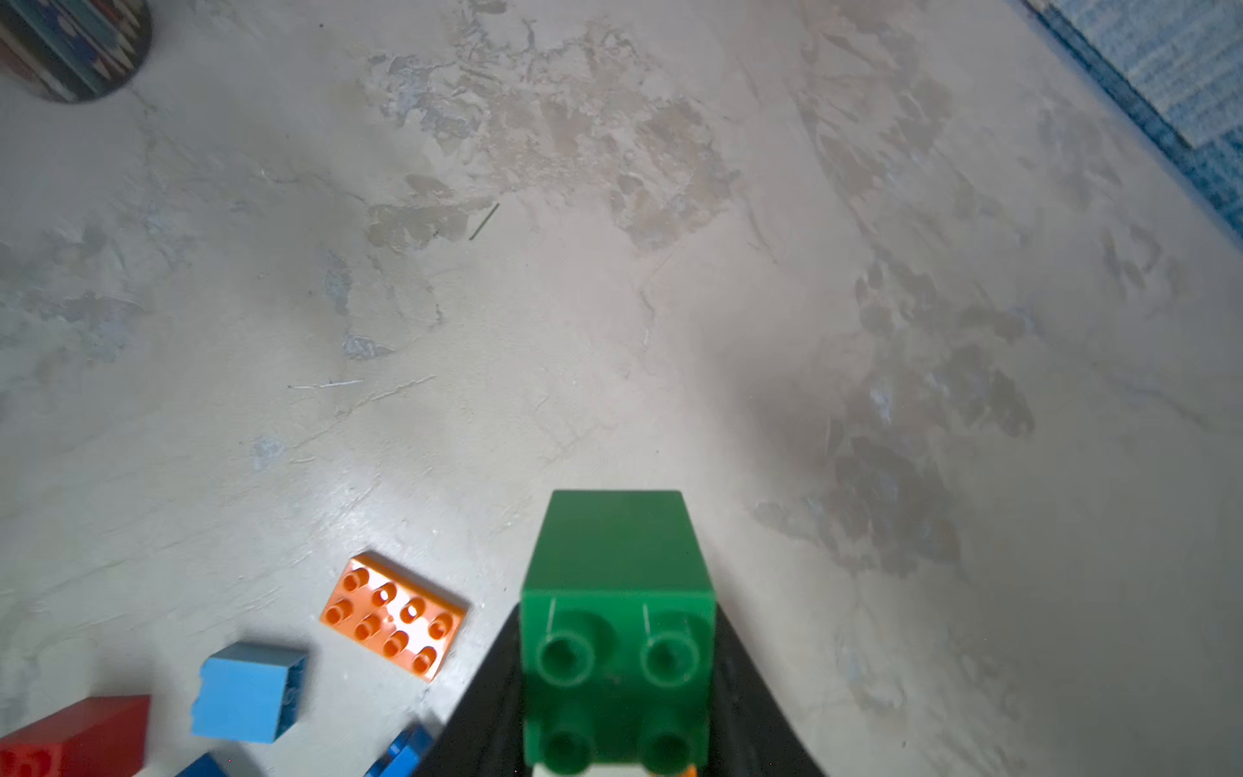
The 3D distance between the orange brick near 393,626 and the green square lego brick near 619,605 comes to 19.6cm.
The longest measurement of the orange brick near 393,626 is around 6.2cm.
